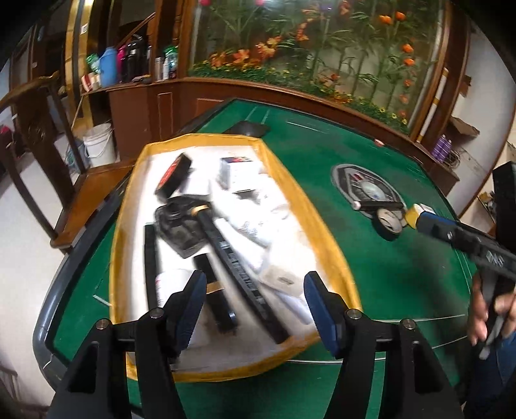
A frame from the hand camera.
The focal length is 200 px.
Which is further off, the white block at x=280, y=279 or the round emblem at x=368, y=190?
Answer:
round emblem
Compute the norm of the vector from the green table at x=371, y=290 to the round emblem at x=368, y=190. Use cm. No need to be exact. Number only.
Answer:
23
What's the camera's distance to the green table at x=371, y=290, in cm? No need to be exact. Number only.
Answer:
20
